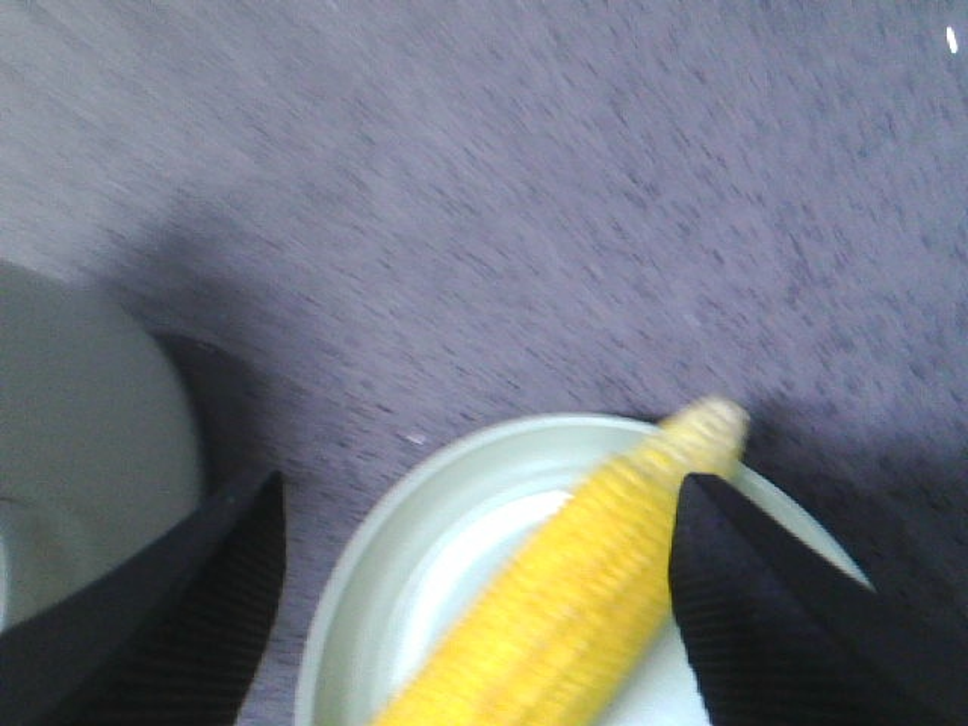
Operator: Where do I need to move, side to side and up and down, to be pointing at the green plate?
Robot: left 1.2 cm and down 9.4 cm
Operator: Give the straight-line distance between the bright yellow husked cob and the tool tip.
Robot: 10.2 cm
